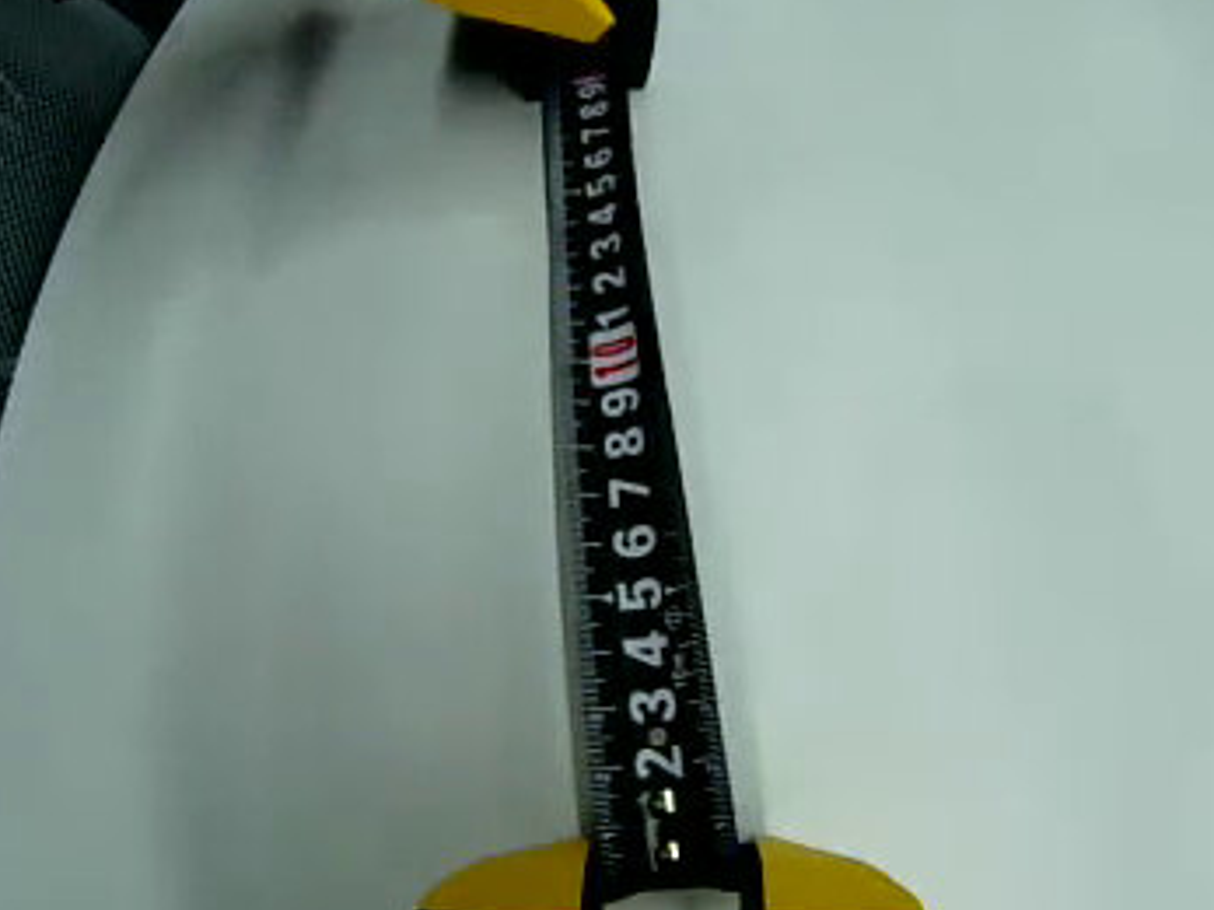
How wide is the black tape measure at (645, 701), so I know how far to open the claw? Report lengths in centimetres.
Somewhere near 2 centimetres.
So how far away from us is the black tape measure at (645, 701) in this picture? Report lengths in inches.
Depth: 4 inches.
